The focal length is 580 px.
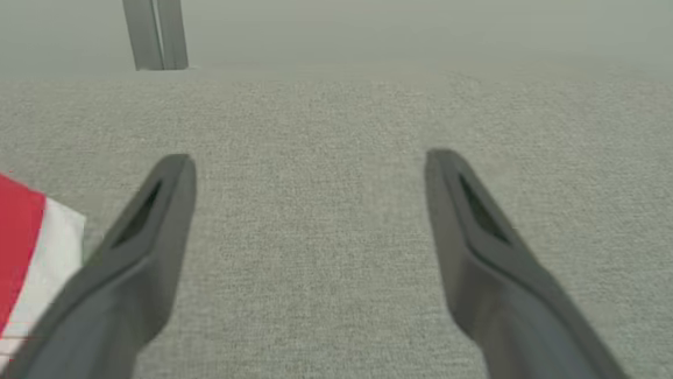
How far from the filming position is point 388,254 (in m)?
0.28

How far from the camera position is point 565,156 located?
36.4cm

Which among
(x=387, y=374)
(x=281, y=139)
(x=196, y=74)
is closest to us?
(x=387, y=374)

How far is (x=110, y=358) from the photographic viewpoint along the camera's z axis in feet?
0.23

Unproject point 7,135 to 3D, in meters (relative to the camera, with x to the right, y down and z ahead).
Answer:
(-0.217, -0.034, 0.359)

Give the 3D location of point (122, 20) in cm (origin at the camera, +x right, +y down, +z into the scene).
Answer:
(-28.5, -22.4, 72.7)

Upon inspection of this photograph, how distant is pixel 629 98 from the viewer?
44.0 centimetres

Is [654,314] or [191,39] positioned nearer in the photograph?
[654,314]

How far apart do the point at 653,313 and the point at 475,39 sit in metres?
0.58

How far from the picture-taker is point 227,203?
309 millimetres

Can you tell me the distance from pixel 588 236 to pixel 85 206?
0.26 meters

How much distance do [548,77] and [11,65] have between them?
2.252 ft

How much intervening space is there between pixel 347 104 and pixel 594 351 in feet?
1.15

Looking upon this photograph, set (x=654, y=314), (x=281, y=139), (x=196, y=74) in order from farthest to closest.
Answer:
(x=196, y=74), (x=281, y=139), (x=654, y=314)

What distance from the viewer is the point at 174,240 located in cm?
9.3

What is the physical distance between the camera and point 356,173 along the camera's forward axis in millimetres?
338

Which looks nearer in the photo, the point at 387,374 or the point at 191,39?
the point at 387,374

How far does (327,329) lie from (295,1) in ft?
1.87

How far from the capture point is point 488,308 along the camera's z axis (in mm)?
84

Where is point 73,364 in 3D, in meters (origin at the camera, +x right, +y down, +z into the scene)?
(-0.031, 0.020, 0.067)

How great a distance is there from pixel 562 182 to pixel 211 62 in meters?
0.55

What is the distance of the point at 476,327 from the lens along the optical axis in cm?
8.8
